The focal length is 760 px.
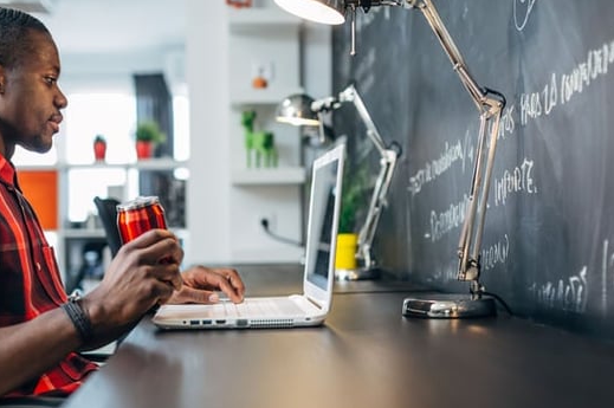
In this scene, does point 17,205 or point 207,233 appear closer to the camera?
point 17,205

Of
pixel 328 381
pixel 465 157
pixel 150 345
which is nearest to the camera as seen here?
pixel 328 381

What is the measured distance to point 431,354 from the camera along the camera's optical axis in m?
0.96

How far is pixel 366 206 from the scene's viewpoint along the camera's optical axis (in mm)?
2817

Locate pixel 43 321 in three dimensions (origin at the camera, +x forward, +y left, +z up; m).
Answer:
(1.05, 0.37, -0.17)

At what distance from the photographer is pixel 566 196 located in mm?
1159

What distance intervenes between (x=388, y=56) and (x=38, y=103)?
4.35 feet

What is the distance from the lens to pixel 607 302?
103cm

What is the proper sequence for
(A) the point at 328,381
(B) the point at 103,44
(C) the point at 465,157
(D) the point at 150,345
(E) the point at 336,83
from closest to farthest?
(A) the point at 328,381
(D) the point at 150,345
(C) the point at 465,157
(E) the point at 336,83
(B) the point at 103,44

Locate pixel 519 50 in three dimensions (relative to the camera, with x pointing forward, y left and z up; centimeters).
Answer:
(132, -36, 26)

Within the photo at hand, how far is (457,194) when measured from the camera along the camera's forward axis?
170 centimetres

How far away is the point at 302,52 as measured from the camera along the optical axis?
11.9ft

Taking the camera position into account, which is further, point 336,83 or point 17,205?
point 336,83

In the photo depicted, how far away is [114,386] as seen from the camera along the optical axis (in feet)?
2.54

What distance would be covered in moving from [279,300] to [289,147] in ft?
6.94

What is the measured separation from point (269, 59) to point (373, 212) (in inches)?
59.2

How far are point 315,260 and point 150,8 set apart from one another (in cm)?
557

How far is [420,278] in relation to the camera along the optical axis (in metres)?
2.01

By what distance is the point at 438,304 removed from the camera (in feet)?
4.21

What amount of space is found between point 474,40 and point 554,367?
844 mm

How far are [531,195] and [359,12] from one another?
1728 millimetres

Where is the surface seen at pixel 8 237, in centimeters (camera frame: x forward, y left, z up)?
(114, 46, -5)

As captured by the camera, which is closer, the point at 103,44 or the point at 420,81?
the point at 420,81
